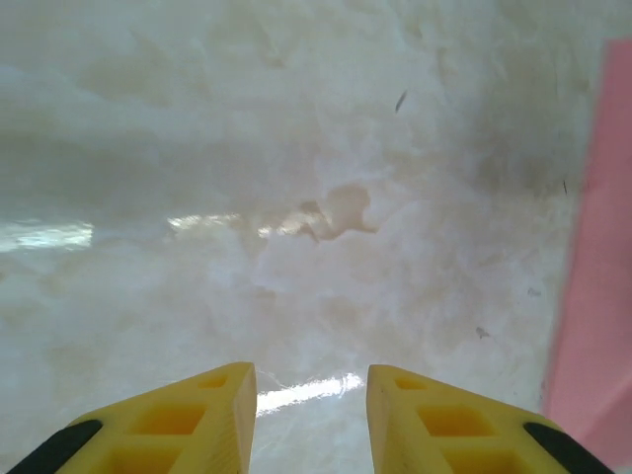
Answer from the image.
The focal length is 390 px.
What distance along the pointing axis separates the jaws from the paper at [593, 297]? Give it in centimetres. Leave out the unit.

17.9

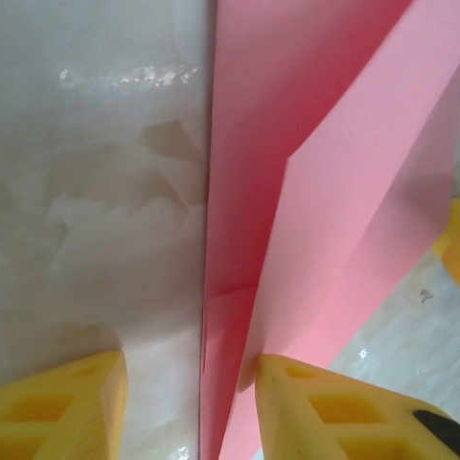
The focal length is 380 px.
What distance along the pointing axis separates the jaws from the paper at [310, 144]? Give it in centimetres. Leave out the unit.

2.4

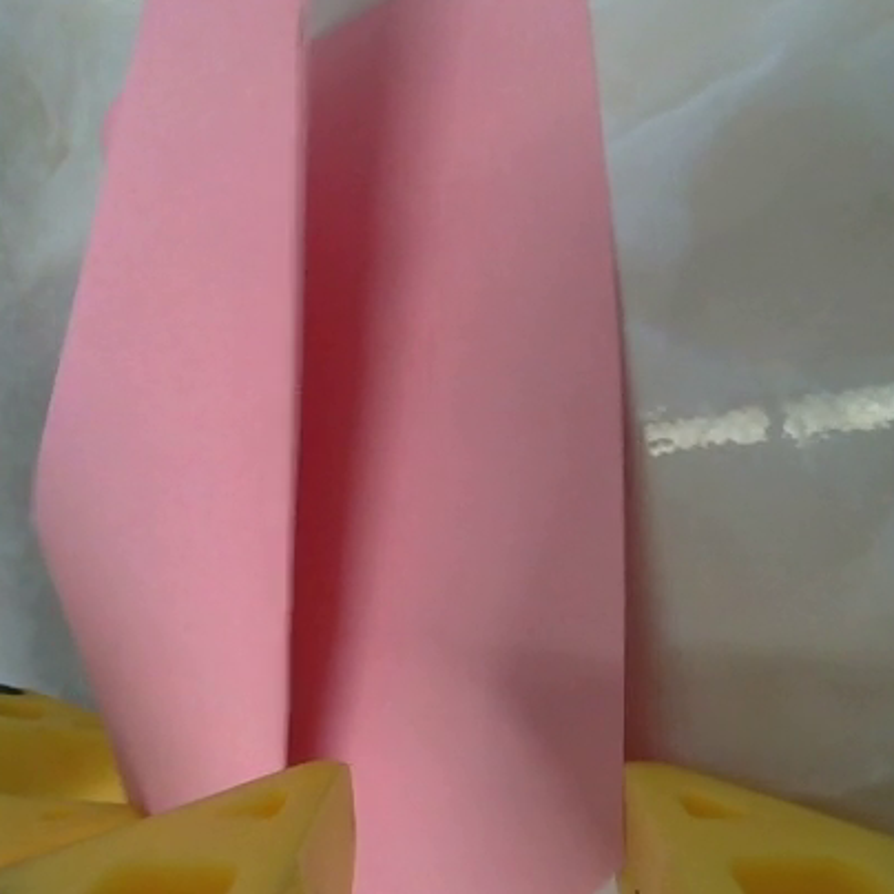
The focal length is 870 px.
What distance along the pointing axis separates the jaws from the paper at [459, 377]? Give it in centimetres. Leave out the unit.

3.0

